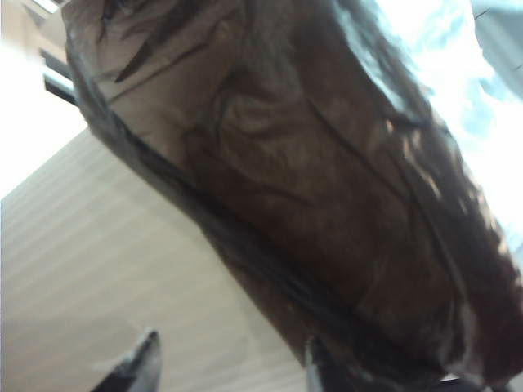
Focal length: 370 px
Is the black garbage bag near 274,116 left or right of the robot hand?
Going by the photo, right.
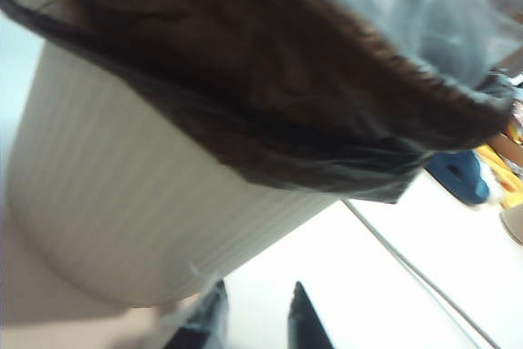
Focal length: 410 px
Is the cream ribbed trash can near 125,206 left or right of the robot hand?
Going by the photo, left.
